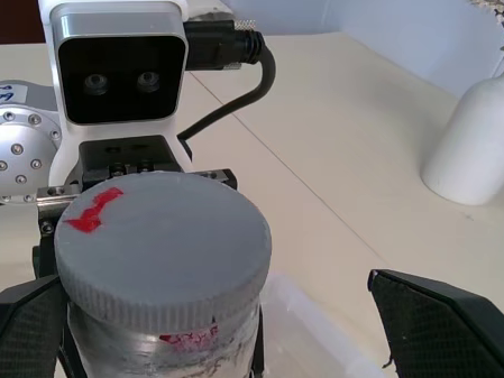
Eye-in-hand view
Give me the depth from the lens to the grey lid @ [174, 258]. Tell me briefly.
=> 0.089 metres.
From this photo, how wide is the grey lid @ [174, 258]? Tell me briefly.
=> 0.044 metres or so.
